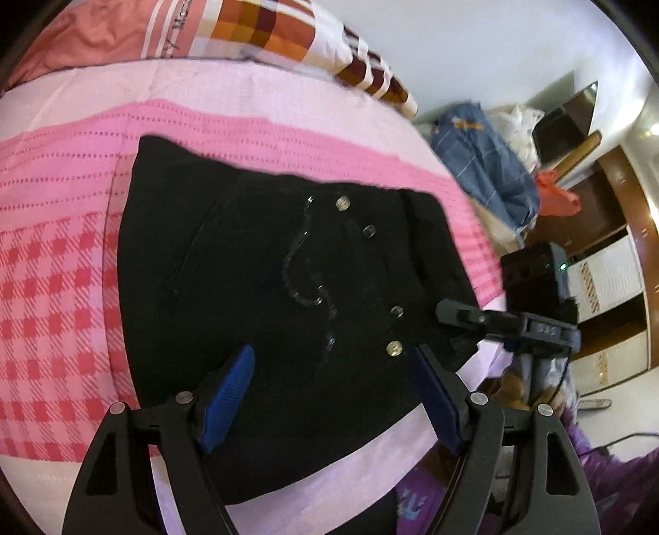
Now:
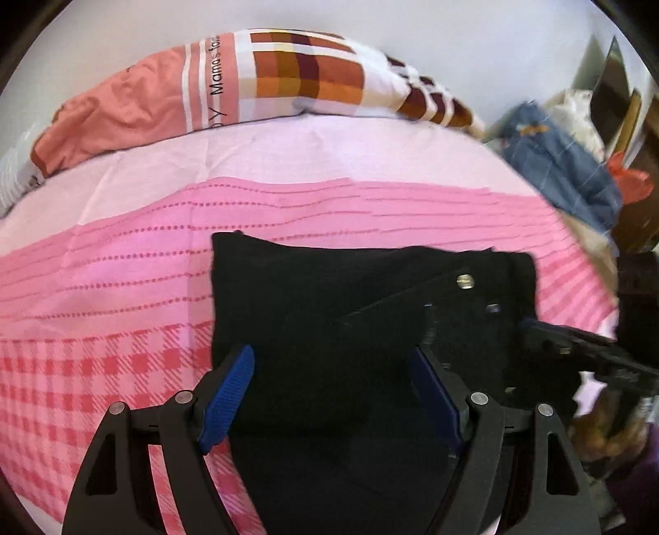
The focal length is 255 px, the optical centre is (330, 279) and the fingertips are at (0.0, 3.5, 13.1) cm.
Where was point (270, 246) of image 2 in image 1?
[187, 153]
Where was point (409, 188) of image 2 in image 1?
[320, 138]
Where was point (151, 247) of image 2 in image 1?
[88, 148]
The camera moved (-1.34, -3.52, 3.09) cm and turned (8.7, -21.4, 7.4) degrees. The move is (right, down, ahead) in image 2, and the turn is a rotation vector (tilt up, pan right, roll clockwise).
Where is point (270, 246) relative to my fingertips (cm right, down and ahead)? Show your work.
Same point in image 1: (187, 153)
Lens distortion: too large to triangulate
Estimated depth ≈ 14.6 cm
Right of the camera = (x - centre x) * depth / focal length = (270 - 330) * 14.6 / 255 = -3.4 cm
Down from the camera = (y - centre y) * depth / focal length = (246 - 279) * 14.6 / 255 = -1.9 cm
From the fingertips = (right, down, depth) - fingertips = (-3.4, -1.9, 14.6) - (0.0, 3.5, 13.1) = (-3.4, -5.4, 1.5) cm
Between the fingers? no
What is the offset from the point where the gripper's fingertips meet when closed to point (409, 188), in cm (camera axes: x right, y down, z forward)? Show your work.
Same point in image 1: (320, 138)
Lens distortion: too large to triangulate
Estimated depth ≈ 26.8 cm
Right of the camera ≈ 9.1 cm
Down from the camera ≈ -10.4 cm
From the fingertips = (right, down, depth) - fingertips = (9.1, -10.4, 26.8) - (0.0, 3.5, 13.1) = (9.1, -13.9, 13.7) cm
Between the fingers? no
